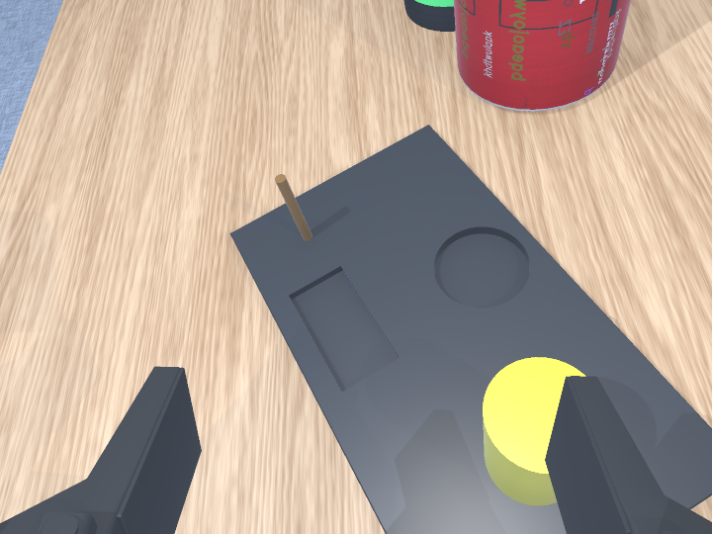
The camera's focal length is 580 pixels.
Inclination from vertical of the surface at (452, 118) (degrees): 90 degrees
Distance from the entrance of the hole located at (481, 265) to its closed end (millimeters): 5 millimetres
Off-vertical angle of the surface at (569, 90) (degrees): 0 degrees
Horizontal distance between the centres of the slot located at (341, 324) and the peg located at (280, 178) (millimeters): 45 millimetres
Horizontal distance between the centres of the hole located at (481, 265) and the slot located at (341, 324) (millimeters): 58 millimetres
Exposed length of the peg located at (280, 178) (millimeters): 39 millimetres
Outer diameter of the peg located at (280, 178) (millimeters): 4 millimetres
